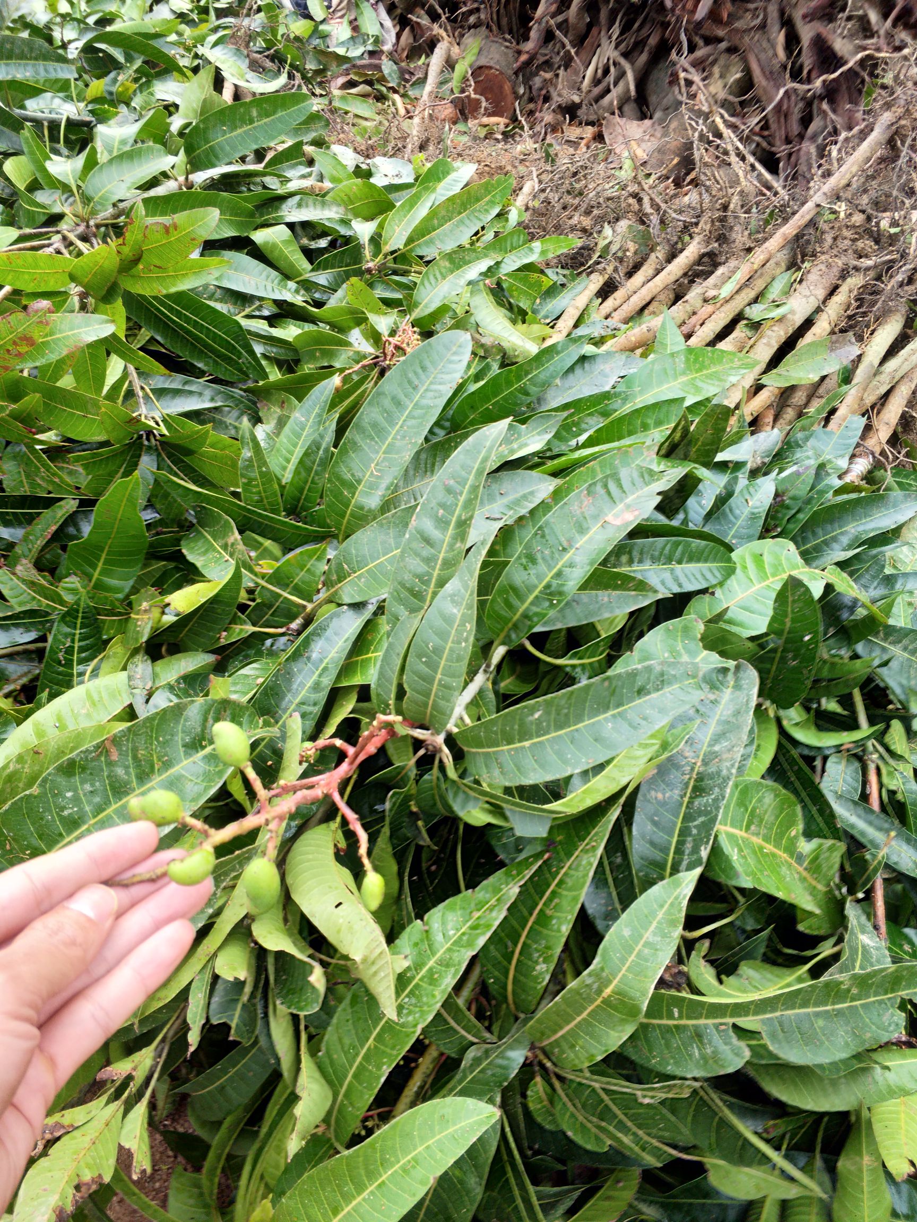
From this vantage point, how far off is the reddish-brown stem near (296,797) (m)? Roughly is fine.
That's 0.40 metres.
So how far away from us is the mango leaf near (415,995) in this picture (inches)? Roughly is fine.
Somewhere near 18 inches.
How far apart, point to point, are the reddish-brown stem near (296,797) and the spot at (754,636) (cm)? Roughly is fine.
That's roughly 36 centimetres.
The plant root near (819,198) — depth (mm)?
Looks like 1051 millimetres.
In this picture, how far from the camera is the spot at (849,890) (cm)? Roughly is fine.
About 55 centimetres from the camera.
